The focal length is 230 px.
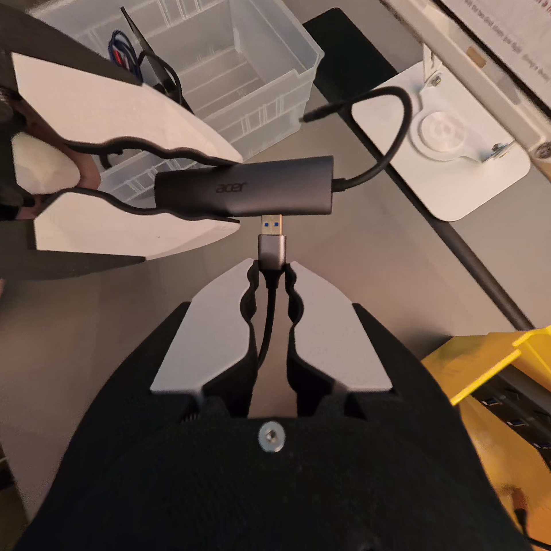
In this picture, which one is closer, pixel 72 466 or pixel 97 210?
pixel 72 466

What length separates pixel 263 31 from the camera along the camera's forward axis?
287mm

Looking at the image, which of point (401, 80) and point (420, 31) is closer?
point (420, 31)

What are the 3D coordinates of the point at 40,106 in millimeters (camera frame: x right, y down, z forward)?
(-90, -65, 89)

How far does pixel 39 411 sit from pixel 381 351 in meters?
0.387

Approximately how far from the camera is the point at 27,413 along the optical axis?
268 millimetres

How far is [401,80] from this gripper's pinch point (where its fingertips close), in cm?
39.7

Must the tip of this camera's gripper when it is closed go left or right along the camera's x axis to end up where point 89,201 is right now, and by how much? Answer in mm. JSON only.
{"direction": "left", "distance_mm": 80}

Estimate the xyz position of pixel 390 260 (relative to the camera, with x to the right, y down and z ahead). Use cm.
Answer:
(15.0, -2.0, 30.2)

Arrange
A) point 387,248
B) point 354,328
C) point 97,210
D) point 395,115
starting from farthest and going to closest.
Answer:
point 395,115
point 387,248
point 97,210
point 354,328

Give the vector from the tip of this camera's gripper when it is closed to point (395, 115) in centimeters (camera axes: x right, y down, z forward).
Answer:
(17.5, -22.5, 19.0)

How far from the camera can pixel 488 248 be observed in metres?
0.304

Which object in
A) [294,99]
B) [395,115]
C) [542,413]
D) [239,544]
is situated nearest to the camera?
[239,544]

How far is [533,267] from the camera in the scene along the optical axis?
0.299m

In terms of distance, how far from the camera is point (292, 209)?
0.409 ft

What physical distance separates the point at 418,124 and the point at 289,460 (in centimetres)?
42.6

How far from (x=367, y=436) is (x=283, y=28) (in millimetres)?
372

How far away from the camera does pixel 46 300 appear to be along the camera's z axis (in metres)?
0.292

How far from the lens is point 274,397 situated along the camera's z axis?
27.2 cm

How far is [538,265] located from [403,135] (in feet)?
1.082

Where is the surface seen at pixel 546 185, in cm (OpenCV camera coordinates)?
(37.4, -12.5, 31.9)

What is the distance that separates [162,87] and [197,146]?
0.330 metres

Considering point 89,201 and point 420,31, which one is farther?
point 420,31

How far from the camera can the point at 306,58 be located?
0.251m

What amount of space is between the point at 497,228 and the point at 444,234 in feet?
0.233

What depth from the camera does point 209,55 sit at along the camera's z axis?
355 mm

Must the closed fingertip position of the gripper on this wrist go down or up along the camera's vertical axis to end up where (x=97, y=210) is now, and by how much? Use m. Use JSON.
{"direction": "up", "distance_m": 0.022}
